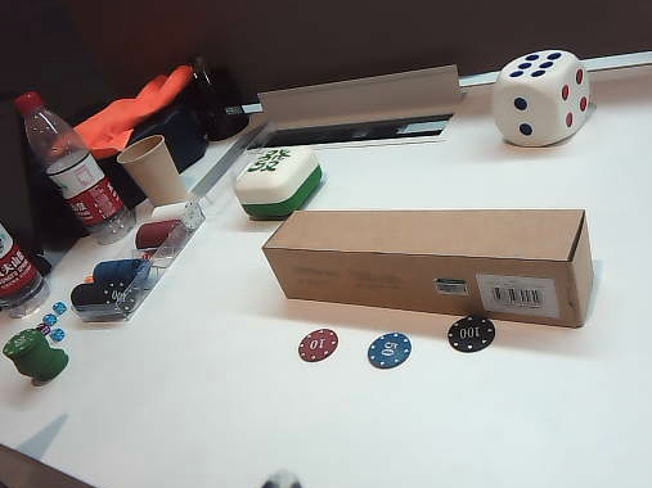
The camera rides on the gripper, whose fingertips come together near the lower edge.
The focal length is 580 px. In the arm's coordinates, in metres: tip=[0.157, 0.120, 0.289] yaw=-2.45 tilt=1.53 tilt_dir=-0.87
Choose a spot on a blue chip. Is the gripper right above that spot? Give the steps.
Blue chip: pixel (391, 351)
Spot straight below the gripper: below the image
Error right in the image ≈ -0.042 m
Error up in the image ≈ 0.311 m
Image right, in the arm's axes = (cos(yaw), sin(yaw)) = (cos(-2.45), sin(-2.45)) = (-0.770, -0.638)
Image up, in the arm's axes = (-sin(yaw), cos(yaw)) = (0.638, -0.770)
Move = error right × image right + error up × image up = -0.042 × (-0.770, -0.638) + 0.311 × (0.638, -0.770) = (0.231, -0.213) m
Target = tip + move = (0.157, 0.120) + (0.231, -0.213) = (0.388, -0.093) m
Length of the move = √(0.231² + (-0.213)²) = 0.314 m
Lined up (within 0.02 m)? 0.314 ≥ 0.02, so no
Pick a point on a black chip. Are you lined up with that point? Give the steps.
Black chip: pixel (470, 334)
Spot straight below the gripper: below the image
Error right in the image ≈ 0.025 m
Error up in the image ≈ 0.308 m
Image right, in the arm's axes = (cos(yaw), sin(yaw)) = (cos(-2.45), sin(-2.45)) = (-0.770, -0.638)
Image up, in the arm's axes = (-sin(yaw), cos(yaw)) = (0.638, -0.770)
Move = error right × image right + error up × image up = 0.025 × (-0.770, -0.638) + 0.308 × (0.638, -0.770) = (0.177, -0.253) m
Target = tip + move = (0.157, 0.120) + (0.177, -0.253) = (0.334, -0.133) m
Length of the move = √(0.177² + (-0.253)²) = 0.309 m
Lined up (within 0.02 m)? 0.309 ≥ 0.02, so no
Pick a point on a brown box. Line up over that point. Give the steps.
Brown box: pixel (432, 265)
Spot straight below the gripper: below the image
Error right in the image ≈ 0.012 m
Error up in the image ≈ 0.339 m
Image right, in the arm's axes = (cos(yaw), sin(yaw)) = (cos(-2.45), sin(-2.45)) = (-0.770, -0.638)
Image up, in the arm's axes = (-sin(yaw), cos(yaw)) = (0.638, -0.770)
Move = error right × image right + error up × image up = 0.012 × (-0.770, -0.638) + 0.339 × (0.638, -0.770) = (0.207, -0.269) m
Target = tip + move = (0.157, 0.120) + (0.207, -0.269) = (0.364, -0.149) m
Length of the move = √(0.207² + (-0.269)²) = 0.339 m
Already lined up (within 0.02 m)? 0.339 ≥ 0.02, so no
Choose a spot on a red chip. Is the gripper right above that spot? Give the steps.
Red chip: pixel (318, 344)
Spot straight below the gripper: below the image
Error right in the image ≈ -0.110 m
Error up in the image ≈ 0.342 m
Image right, in the arm's axes = (cos(yaw), sin(yaw)) = (cos(-2.45), sin(-2.45)) = (-0.770, -0.638)
Image up, in the arm's axes = (-sin(yaw), cos(yaw)) = (0.638, -0.770)
Move = error right × image right + error up × image up = -0.110 × (-0.770, -0.638) + 0.342 × (0.638, -0.770) = (0.303, -0.193) m
Target = tip + move = (0.157, 0.120) + (0.303, -0.193) = (0.460, -0.073) m
Length of the move = √(0.303² + (-0.193)²) = 0.359 m
Lined up (within 0.02 m)? 0.359 ≥ 0.02, so no
